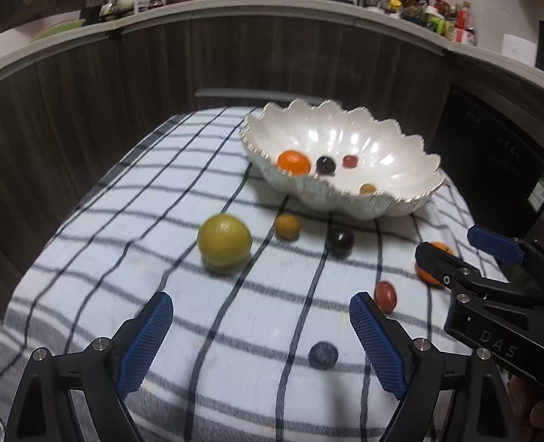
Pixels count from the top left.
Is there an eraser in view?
nope
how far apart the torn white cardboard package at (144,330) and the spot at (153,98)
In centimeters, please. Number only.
not in this picture
